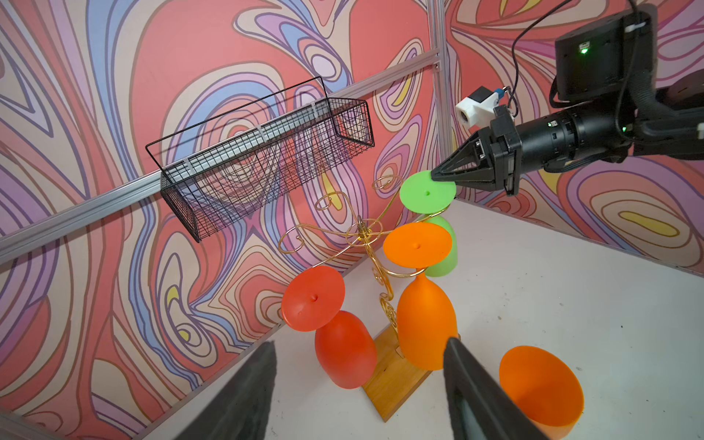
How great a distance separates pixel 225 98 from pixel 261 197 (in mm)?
211

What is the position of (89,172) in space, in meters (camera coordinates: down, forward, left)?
(-0.071, 0.420, 0.453)

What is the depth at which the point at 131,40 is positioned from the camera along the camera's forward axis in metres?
0.409

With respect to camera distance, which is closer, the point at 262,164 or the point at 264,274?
the point at 262,164

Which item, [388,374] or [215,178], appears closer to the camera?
[388,374]

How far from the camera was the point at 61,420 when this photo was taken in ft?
1.594

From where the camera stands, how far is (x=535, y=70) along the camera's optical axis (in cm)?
58.8

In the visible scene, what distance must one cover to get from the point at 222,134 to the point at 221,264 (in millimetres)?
283

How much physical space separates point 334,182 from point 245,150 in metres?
0.265

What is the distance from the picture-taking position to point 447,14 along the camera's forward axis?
2.264 feet

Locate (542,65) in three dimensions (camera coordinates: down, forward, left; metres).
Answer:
(-0.328, 0.571, -0.442)

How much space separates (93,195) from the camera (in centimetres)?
43.1

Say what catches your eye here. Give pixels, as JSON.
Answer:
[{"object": "green wine glass", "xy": [426, 193]}, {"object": "wine glass rack", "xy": [365, 235]}]

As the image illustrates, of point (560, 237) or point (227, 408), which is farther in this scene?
point (560, 237)

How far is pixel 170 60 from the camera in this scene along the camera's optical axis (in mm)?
443

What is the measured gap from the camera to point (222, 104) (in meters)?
0.506

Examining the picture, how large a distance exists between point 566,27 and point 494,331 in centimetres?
61.1

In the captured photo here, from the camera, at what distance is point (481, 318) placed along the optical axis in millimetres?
543
